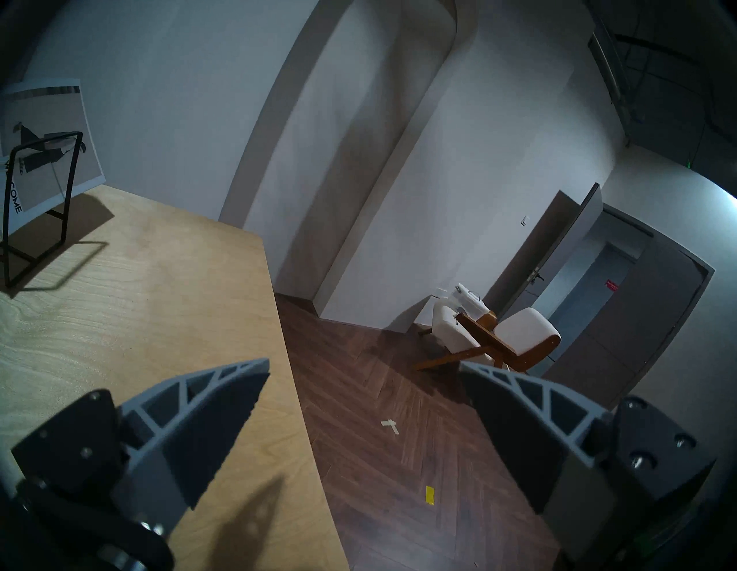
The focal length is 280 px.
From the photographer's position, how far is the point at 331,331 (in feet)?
5.985

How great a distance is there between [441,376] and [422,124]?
169.8 cm

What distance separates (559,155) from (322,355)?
266.0cm

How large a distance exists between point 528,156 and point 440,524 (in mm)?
2570

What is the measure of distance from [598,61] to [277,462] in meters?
3.458

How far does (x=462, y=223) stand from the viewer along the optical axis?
1969 mm

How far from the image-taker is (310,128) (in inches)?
56.09

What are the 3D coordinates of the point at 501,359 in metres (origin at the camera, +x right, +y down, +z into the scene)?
(0.905, 0.492, 1.783)

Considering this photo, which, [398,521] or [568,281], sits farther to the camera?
[568,281]

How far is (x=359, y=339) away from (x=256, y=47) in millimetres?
1680

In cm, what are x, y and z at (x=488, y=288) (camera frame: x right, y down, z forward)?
(132.8, 4.3, 293.0)

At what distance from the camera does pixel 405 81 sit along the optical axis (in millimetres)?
1465

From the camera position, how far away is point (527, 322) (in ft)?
6.455

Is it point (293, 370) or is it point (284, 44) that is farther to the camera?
point (293, 370)

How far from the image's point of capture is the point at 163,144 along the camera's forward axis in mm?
1045

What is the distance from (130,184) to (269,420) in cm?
136.3

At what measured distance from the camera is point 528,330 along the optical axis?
190.1cm

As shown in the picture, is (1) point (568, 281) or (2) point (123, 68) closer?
(2) point (123, 68)

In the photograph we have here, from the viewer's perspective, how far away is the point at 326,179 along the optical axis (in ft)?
5.286

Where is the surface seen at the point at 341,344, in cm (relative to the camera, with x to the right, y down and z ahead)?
(-14.5, 37.8, 175.5)

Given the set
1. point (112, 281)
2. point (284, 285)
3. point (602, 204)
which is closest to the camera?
point (112, 281)

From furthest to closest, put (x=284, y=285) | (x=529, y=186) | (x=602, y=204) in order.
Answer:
(x=602, y=204)
(x=529, y=186)
(x=284, y=285)

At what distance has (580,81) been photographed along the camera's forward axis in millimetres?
1930
